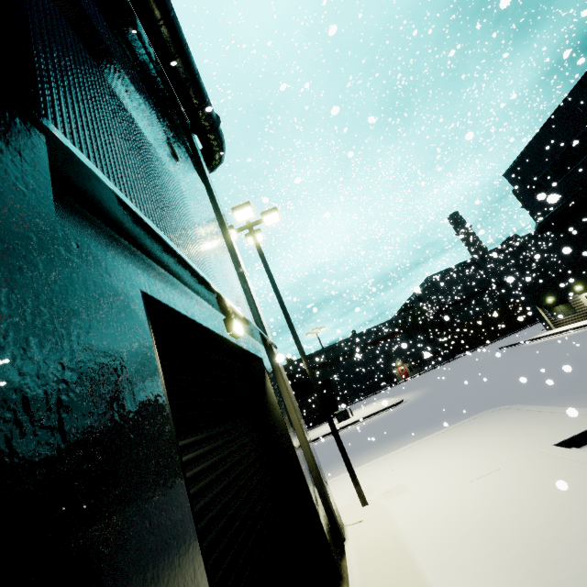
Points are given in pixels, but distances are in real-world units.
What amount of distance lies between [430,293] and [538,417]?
57.5m

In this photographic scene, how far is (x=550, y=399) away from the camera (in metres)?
10.9

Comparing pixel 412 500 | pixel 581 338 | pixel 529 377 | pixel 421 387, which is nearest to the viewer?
pixel 412 500

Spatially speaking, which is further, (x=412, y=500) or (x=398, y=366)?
(x=398, y=366)

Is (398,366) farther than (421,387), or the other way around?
(398,366)

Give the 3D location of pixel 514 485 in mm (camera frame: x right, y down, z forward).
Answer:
(4474, 3897, 5953)

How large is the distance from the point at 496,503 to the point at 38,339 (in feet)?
25.1

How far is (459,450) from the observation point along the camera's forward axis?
901 centimetres

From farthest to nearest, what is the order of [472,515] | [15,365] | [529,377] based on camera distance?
[529,377], [472,515], [15,365]

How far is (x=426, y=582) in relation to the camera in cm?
443

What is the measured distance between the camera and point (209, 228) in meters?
7.44

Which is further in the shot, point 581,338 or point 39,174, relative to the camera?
point 581,338

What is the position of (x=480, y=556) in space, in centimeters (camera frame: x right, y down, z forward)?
(285, 402, 449)

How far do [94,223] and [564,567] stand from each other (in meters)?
6.51

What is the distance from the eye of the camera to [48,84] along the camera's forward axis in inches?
92.6

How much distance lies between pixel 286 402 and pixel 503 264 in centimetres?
6675

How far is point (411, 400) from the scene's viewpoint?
26094 millimetres

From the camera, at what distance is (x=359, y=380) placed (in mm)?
54438

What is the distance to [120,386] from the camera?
171 cm

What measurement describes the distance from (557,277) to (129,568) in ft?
120

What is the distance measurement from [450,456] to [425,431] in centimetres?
559

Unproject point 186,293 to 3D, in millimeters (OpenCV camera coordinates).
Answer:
(-1301, 6, 3572)

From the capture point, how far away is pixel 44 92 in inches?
88.5
